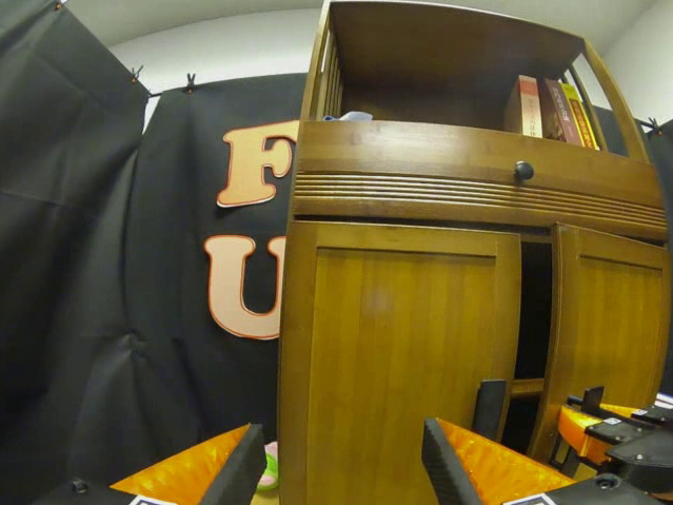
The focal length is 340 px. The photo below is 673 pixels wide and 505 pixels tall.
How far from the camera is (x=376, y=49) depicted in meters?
0.697

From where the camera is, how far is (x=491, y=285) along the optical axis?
37.2 centimetres

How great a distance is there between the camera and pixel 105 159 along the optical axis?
2.650ft

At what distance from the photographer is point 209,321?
910 millimetres

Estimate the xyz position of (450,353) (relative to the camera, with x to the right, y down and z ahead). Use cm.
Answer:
(13.3, 13.3, 36.2)

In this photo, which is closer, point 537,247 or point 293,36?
point 537,247

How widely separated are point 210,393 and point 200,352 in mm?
151

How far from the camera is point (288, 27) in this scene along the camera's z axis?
3.616 ft

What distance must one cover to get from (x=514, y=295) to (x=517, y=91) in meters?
0.566

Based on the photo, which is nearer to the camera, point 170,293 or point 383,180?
point 383,180

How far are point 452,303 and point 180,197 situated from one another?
0.902 m

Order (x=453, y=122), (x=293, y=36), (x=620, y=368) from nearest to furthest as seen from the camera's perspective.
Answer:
(x=620, y=368) → (x=453, y=122) → (x=293, y=36)

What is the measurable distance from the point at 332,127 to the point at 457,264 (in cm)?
26.3

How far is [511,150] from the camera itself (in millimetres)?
400

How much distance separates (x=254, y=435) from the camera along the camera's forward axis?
0.416ft

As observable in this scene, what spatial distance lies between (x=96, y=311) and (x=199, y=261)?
35.6cm

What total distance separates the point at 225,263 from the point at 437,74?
0.835 metres

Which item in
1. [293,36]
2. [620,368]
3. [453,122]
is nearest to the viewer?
[620,368]

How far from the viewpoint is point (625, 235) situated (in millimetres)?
355

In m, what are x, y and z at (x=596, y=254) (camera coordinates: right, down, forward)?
(0.319, -0.003, 0.325)

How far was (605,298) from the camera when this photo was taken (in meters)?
0.315

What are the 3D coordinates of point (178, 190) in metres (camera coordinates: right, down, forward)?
(-0.498, -0.229, 0.969)

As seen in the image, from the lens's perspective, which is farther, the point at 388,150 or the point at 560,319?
the point at 388,150
